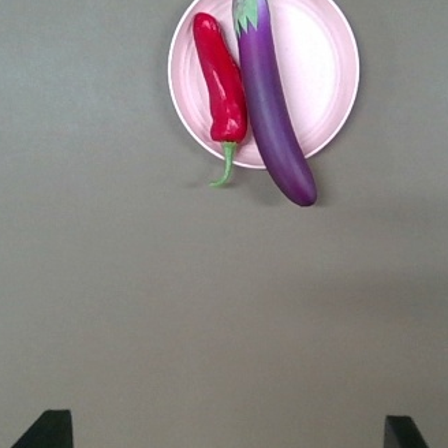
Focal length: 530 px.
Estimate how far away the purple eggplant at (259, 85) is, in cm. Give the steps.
Real span ~ 3.7 cm
Edges: (245, 89), (281, 80)
Apparent span = sqrt((281 - 245)**2 + (89 - 80)**2) = 37 px
Distance = focal length * real span / apparent span = 530 * 3.7 / 37 = 53.0 cm
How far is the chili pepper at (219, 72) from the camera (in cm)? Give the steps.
Real span ~ 15.4 cm
Edges: (212, 16), (232, 167)
Apparent span = sqrt((232 - 212)**2 + (167 - 16)**2) = 152 px
Distance = focal length * real span / apparent span = 530 * 15.4 / 152 = 53.7 cm
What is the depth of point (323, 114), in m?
0.57
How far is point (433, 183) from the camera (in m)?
0.60
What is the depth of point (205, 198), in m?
0.60
